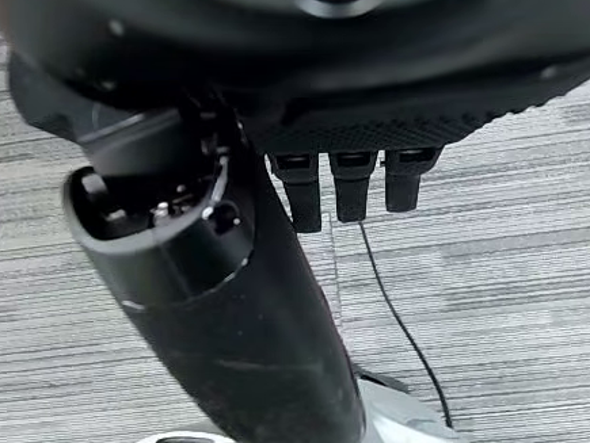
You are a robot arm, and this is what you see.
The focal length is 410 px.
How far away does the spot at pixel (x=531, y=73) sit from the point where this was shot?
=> Roughly 5.7 centimetres
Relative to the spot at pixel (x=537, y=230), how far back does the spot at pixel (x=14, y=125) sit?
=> Roughly 16.4 centimetres
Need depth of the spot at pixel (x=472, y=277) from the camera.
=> Roughly 55.3 centimetres
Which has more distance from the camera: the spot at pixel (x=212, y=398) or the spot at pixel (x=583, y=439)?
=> The spot at pixel (x=583, y=439)
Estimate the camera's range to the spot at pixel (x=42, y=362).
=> Roughly 61.6 centimetres
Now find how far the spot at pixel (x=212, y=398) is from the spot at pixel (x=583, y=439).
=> Roughly 61.2 centimetres
